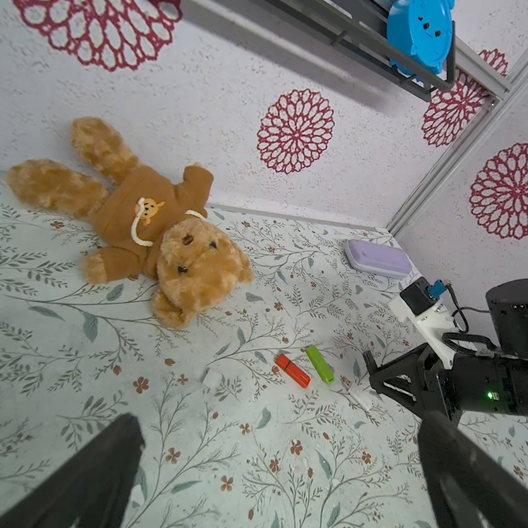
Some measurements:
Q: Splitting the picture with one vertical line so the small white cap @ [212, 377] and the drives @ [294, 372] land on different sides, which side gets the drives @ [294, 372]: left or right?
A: right
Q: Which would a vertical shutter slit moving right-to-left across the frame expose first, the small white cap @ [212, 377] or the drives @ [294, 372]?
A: the drives
